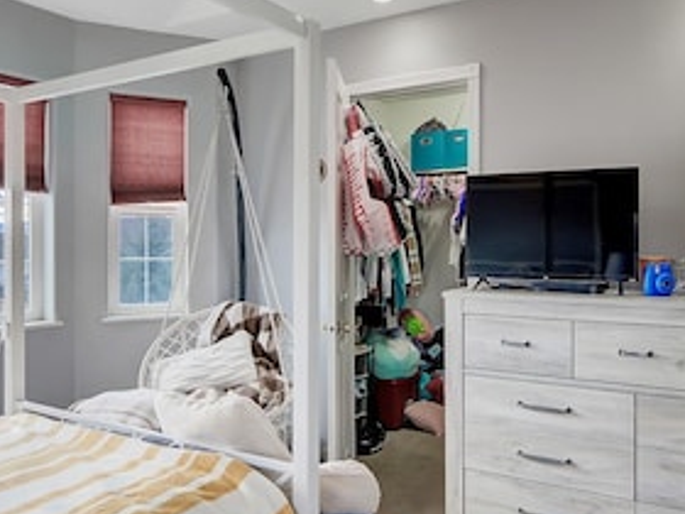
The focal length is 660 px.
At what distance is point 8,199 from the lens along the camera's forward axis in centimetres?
249

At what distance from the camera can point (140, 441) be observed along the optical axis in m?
1.91

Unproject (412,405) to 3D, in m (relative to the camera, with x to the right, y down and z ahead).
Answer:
(0.49, 1.01, 4.42)

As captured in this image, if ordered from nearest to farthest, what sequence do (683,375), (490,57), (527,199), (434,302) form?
(683,375)
(527,199)
(490,57)
(434,302)

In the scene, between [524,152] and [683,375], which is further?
[524,152]

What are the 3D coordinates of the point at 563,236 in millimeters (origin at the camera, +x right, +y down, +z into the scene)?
(918, -82, 2662)

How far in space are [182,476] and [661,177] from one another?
2.28 meters

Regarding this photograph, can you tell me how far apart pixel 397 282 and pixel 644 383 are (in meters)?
2.01

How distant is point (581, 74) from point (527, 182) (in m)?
0.64

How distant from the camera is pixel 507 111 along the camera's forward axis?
3.21m

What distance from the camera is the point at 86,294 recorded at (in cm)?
373

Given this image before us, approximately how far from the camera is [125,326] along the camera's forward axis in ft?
12.6

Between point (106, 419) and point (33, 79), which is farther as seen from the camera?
point (33, 79)

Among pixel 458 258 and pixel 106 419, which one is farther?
pixel 458 258

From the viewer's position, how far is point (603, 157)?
293 centimetres

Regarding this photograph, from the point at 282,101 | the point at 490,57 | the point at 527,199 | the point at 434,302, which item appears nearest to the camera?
the point at 527,199

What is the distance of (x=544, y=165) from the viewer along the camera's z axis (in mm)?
3087

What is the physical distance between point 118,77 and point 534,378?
1805 mm

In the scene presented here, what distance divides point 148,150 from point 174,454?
2494 mm

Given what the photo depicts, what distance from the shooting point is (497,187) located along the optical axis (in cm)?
285

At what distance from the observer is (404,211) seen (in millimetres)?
3990

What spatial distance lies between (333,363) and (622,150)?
5.53 feet

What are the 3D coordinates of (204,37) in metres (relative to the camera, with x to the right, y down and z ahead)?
(-0.79, -1.27, 3.95)
